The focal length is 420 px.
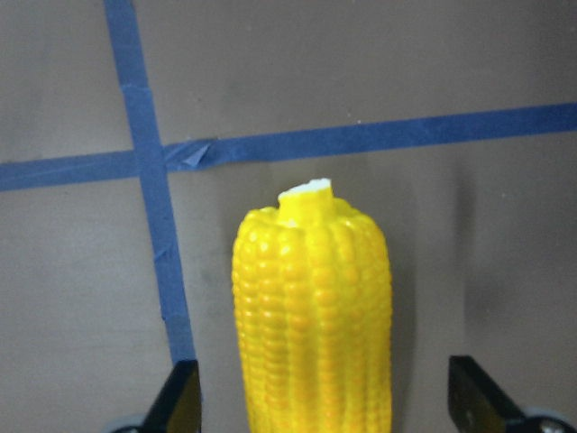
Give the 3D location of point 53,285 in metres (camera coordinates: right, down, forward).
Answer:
(-0.092, 0.026, 0.163)

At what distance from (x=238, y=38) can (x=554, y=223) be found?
134mm

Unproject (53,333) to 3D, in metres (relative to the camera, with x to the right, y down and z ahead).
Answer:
(-0.095, 0.046, 0.168)

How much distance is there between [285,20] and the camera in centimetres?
14.0

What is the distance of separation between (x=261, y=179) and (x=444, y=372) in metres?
0.109

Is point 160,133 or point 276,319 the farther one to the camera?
point 160,133

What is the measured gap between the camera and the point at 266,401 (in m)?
0.132

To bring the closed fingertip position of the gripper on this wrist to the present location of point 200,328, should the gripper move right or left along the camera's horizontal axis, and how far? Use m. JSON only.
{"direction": "left", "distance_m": 0.048}

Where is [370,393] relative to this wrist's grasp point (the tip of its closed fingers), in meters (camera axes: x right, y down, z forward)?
(0.014, -0.001, -0.026)

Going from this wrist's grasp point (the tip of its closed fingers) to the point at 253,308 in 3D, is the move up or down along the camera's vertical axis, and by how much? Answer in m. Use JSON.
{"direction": "up", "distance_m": 0.031}

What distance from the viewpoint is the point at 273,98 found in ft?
0.480

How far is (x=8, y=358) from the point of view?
6.73 inches

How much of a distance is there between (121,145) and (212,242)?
0.048 m

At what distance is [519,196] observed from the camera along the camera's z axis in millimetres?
155

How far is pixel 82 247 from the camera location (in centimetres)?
15.9

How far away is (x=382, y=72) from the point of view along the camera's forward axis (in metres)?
0.144

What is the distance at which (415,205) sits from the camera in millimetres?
156

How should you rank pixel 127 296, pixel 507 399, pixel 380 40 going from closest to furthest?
pixel 507 399
pixel 380 40
pixel 127 296

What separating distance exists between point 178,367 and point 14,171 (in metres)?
0.093

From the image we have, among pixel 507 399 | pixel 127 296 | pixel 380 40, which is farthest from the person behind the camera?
pixel 127 296

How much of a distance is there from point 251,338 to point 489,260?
0.315 ft

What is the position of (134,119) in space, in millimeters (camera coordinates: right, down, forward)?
(-55, -35, 148)

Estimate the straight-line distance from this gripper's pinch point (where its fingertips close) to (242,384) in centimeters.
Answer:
3.7

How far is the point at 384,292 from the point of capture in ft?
0.429

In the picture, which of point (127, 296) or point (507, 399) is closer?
point (507, 399)

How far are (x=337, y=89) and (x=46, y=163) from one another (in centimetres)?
10.8
